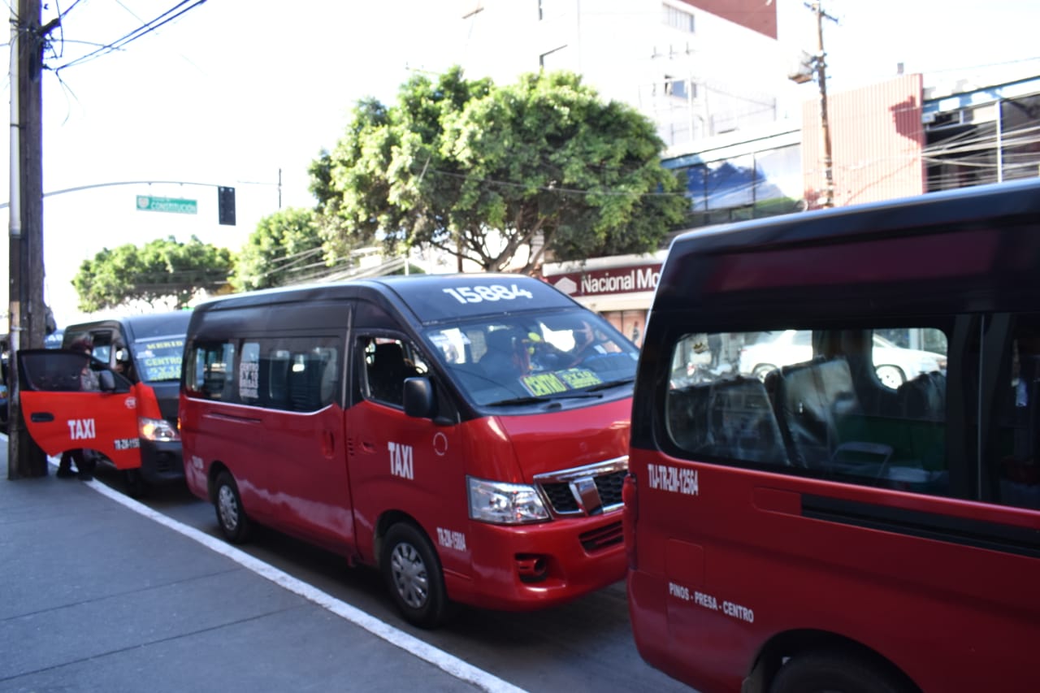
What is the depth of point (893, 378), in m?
2.85
